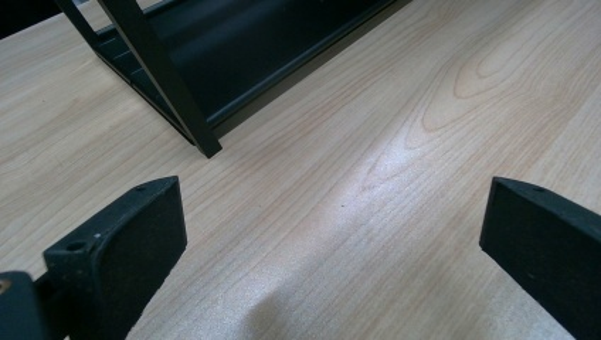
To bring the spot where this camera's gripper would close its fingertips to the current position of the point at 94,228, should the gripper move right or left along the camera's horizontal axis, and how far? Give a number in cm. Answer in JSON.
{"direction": "left", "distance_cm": 5.4}

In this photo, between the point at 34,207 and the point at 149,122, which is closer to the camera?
the point at 34,207

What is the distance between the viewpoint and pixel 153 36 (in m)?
0.167

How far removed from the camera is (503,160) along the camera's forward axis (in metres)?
0.179

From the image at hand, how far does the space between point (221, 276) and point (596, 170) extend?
209 millimetres

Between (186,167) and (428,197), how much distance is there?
0.542 ft

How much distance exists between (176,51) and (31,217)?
199 mm

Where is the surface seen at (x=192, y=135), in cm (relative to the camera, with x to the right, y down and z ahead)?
(-7.3, -2.3, 20.9)

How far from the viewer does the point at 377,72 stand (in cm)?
25.8

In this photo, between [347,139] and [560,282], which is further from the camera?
[347,139]

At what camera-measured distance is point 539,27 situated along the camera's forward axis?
25.7 centimetres

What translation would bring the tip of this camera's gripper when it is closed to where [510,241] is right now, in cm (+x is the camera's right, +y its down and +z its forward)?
(4.7, 1.3, -3.0)

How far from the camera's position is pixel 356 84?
252mm

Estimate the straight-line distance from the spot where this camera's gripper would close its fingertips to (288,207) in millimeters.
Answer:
77

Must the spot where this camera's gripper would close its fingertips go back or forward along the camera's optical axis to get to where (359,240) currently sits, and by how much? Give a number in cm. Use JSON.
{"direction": "forward", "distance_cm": 5.1}

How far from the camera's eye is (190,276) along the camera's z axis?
168mm

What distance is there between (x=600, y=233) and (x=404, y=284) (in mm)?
93

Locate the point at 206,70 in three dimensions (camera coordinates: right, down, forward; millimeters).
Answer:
(-86, -93, 285)

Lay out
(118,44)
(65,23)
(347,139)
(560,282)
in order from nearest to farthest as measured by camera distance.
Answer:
(560,282) < (347,139) < (118,44) < (65,23)

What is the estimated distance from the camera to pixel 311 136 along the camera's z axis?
0.730 ft

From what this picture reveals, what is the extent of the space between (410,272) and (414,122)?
0.108 meters

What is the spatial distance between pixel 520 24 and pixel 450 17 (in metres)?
0.059

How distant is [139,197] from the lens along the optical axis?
7.9 centimetres

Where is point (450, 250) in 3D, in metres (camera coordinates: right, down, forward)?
(0.075, 0.040, 0.151)

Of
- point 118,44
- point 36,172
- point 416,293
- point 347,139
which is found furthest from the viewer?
point 118,44

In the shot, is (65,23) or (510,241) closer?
(510,241)

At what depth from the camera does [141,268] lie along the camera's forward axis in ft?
0.239
